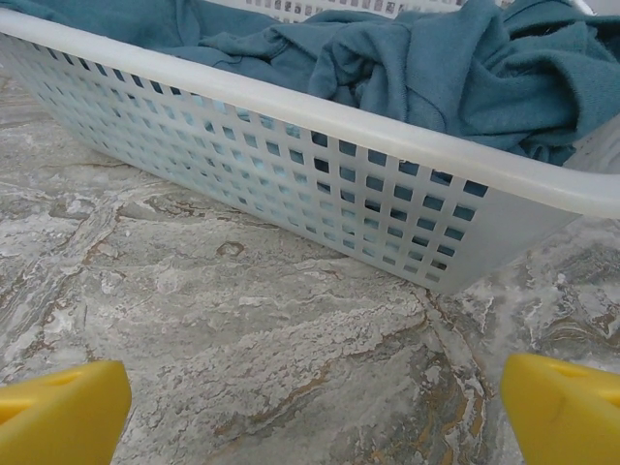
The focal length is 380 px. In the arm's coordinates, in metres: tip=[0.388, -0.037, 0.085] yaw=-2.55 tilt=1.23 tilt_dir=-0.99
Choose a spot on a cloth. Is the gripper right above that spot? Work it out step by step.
Cloth: at (519, 79)
Spot straight below the gripper: (311, 455)
Offset right in the picture: about 0.077 m
Offset up in the picture: about 0.097 m
Picture right, in the arm's axes = (cos(yaw), sin(yaw)) = (cos(-2.55), sin(-2.55)) = (-0.830, -0.558)
Picture up, in the arm's axes = (-sin(yaw), cos(yaw)) = (0.558, -0.830)
Move = offset right * picture right + offset up * picture up = 0.077 * (-0.830, -0.558) + 0.097 * (0.558, -0.830) = (-0.010, -0.123) m
New position = tip + move = (0.388, -0.037) + (-0.010, -0.123) = (0.378, -0.160) m
Distance to move = sqrt((-0.010)^2 + (-0.123)^2) = 0.123 m
Lined up (within 0.02 m)? 0.123 >= 0.02, so no
